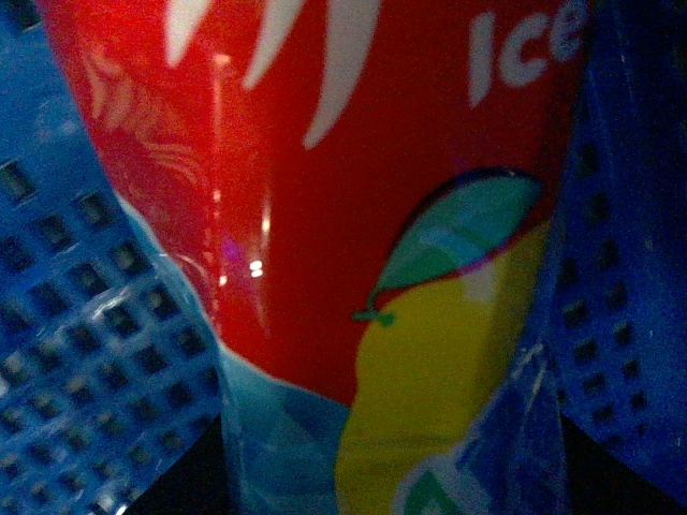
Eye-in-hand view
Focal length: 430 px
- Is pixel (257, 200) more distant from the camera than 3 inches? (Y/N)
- N
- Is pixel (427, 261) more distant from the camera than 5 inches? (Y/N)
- N
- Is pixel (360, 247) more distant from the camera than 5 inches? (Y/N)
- N
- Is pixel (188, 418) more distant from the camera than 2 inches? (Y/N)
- Y
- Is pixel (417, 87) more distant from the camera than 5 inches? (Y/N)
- N
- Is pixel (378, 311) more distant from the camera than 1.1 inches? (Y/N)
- Y
